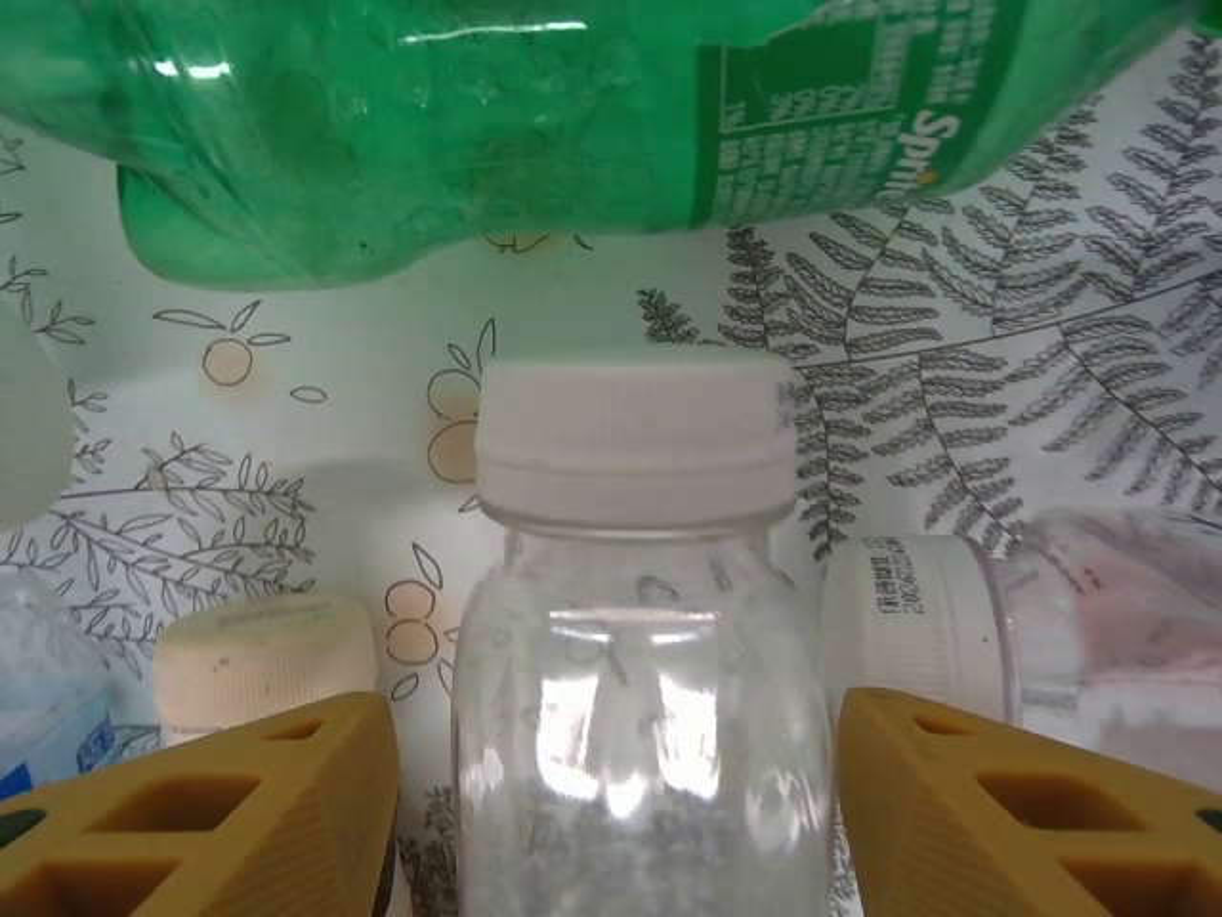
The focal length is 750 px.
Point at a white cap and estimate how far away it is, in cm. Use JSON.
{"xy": [655, 434], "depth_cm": 8.1}
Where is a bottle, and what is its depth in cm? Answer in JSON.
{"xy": [642, 730], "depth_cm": 8.8}
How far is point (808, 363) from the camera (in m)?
0.129
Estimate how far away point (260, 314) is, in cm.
12.6
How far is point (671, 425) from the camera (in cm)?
8.1
